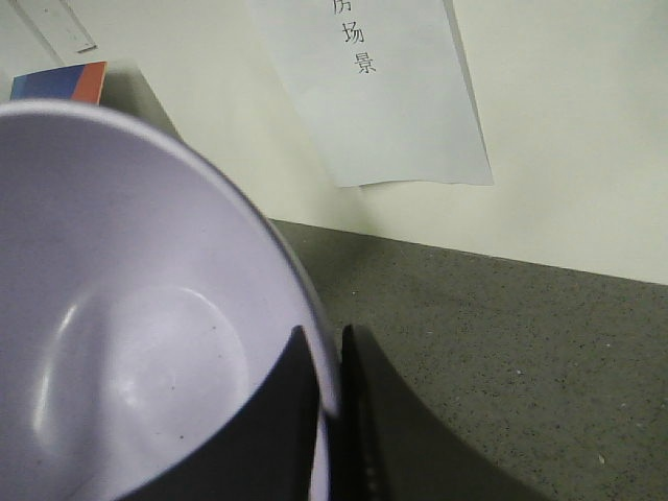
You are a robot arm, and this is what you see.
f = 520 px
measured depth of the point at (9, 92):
118 centimetres
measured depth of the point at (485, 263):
63 centimetres
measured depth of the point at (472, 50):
45 centimetres
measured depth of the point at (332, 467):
9 centimetres
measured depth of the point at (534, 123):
46 centimetres
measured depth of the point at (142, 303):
16 centimetres
